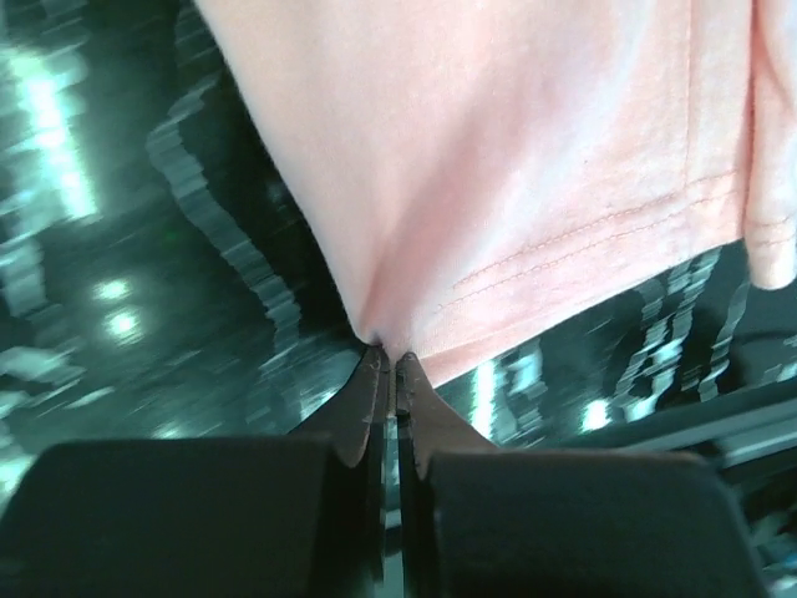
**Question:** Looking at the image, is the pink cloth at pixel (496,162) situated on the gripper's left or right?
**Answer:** right

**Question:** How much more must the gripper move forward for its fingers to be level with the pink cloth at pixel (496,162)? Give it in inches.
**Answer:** 1.2 in

